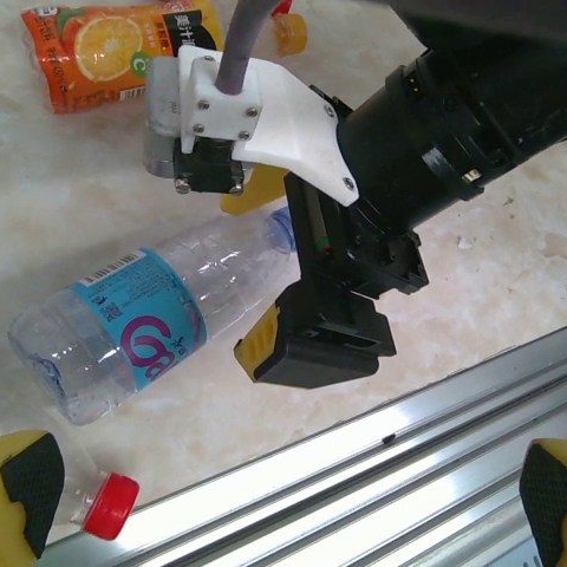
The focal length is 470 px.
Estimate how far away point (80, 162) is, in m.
0.328
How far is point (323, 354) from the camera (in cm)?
18.9
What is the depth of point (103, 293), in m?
0.240
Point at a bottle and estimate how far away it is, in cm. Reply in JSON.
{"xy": [123, 325], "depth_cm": 23.6}
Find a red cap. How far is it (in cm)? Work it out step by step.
Pixel: (110, 510)
Opposite edges: (96, 499), (128, 514)
Apparent span = √((128 − 96)² + (514 − 499)²) = 35 px
Real span ≈ 1.8 cm
Depth = focal length × real span / apparent span = 470 × 1.8 / 35 = 24.2 cm
